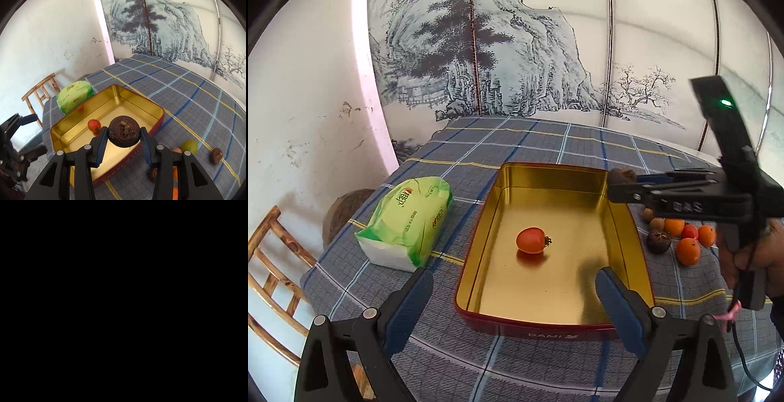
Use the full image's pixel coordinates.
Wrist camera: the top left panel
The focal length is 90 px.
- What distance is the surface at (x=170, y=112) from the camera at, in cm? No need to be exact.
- 24 centimetres
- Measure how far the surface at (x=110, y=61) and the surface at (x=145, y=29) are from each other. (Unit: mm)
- 643 millimetres
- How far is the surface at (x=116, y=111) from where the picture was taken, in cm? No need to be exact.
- 27 centimetres
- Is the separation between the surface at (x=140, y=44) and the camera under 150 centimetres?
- Yes
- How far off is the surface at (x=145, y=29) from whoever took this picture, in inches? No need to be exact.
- 21 inches
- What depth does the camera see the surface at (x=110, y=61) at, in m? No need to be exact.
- 1.08 metres
